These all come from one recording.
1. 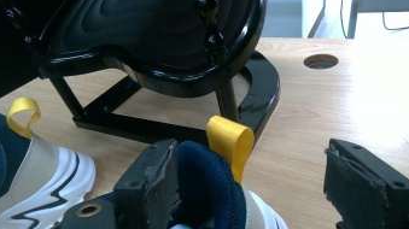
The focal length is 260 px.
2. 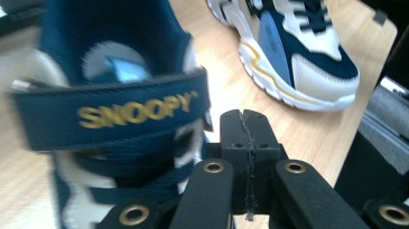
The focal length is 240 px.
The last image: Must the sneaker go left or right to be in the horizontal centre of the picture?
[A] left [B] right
[A] left
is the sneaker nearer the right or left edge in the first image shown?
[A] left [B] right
[A] left
